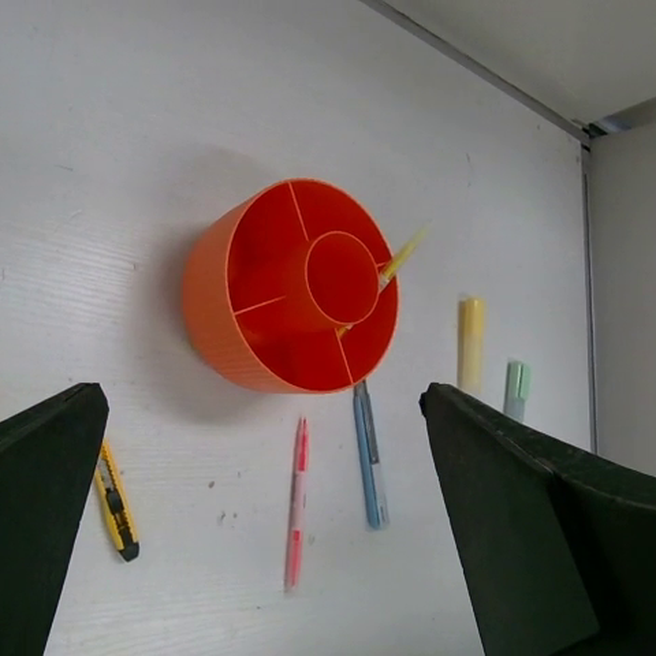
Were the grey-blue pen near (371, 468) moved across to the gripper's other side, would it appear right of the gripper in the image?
No
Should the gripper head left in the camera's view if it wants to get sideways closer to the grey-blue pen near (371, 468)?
No
